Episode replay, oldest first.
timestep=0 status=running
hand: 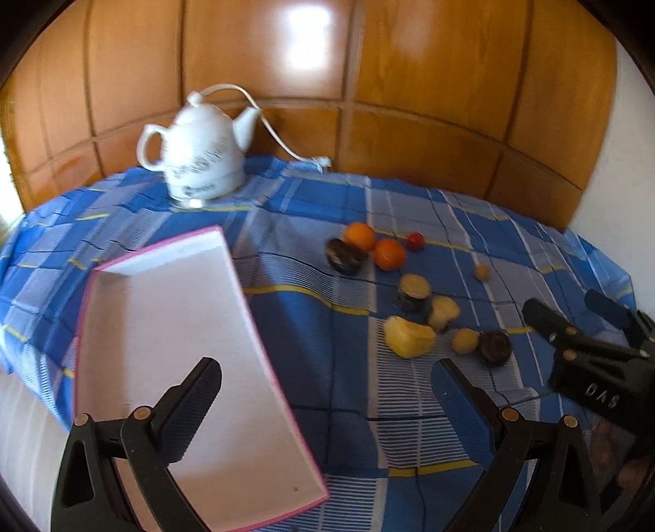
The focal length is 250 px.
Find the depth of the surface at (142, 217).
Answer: 13.6 inches
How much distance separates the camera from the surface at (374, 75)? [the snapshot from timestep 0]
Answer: 14.4 inches
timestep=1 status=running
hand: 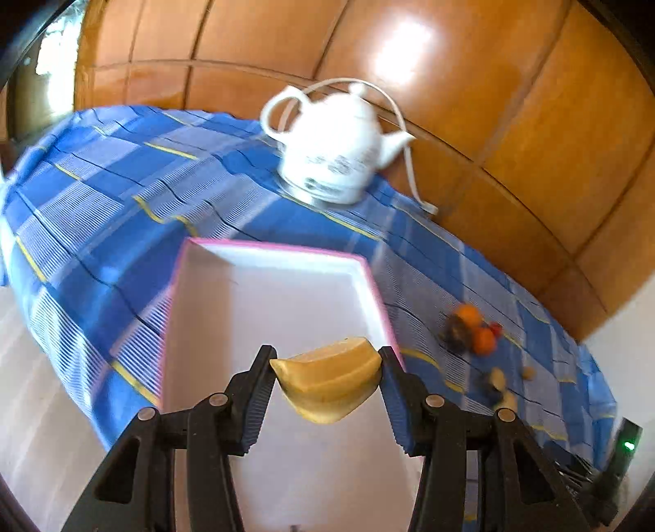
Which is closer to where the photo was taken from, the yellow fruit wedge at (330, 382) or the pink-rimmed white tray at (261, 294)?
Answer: the yellow fruit wedge
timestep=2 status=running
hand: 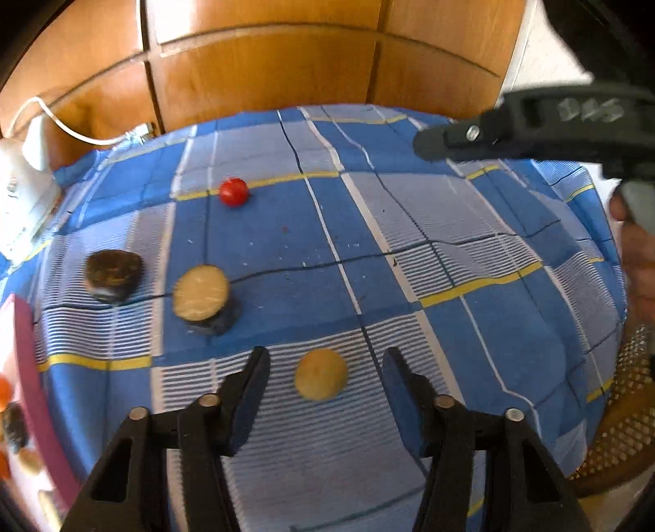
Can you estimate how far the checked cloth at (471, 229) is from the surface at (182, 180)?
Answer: 11.8 inches
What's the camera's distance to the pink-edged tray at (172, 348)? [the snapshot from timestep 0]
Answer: 7.7 inches
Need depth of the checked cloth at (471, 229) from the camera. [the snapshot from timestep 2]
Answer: 8.4 inches
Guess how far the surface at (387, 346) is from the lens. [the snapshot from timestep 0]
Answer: 8.9 inches
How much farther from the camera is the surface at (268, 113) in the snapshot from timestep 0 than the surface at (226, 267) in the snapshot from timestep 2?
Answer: 10.8 inches
